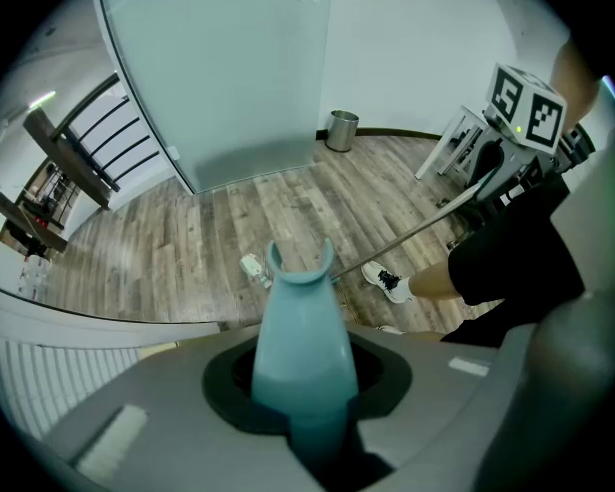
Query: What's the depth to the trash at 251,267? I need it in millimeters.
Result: roughly 725 millimeters
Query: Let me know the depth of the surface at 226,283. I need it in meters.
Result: roughly 0.68 meters
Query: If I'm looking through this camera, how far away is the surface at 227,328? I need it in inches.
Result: roughly 24 inches
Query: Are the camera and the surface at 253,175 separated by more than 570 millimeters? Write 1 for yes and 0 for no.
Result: 1
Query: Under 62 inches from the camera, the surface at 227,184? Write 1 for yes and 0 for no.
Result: 1
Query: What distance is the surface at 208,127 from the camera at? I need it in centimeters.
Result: roughly 57 centimeters
